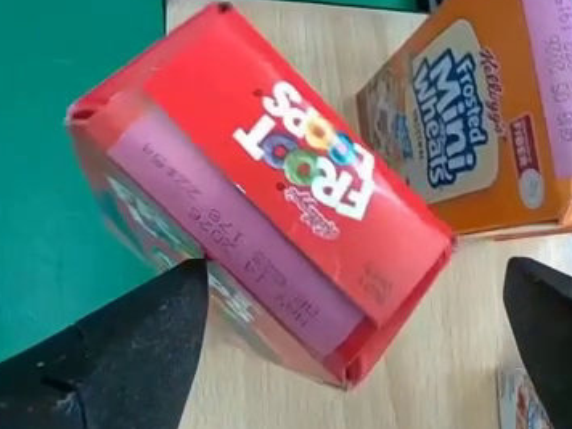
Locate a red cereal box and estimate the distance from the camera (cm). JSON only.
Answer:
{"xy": [259, 233], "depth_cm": 10.2}

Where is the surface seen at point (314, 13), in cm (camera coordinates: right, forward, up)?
(1.3, 24.1, 9.3)

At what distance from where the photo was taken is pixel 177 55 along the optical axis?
0.341 feet

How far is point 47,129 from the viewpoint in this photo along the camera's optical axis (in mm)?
356

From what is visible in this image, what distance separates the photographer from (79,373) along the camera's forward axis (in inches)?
2.57

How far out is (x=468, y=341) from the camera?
0.782 feet

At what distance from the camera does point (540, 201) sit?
4.89 inches

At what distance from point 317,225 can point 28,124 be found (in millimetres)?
312

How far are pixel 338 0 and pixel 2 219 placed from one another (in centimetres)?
24.7

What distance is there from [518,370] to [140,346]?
0.20 m

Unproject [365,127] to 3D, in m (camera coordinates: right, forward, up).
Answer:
(0.036, 0.232, 0.039)

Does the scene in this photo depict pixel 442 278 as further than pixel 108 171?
Yes

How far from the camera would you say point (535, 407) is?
0.690 ft

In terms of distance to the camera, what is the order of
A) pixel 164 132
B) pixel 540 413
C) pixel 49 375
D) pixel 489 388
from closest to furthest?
pixel 49 375
pixel 164 132
pixel 540 413
pixel 489 388

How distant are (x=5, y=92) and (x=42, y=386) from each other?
344mm

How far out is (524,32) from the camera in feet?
0.41

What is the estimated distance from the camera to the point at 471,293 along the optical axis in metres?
0.24

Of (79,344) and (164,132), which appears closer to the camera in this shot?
(79,344)
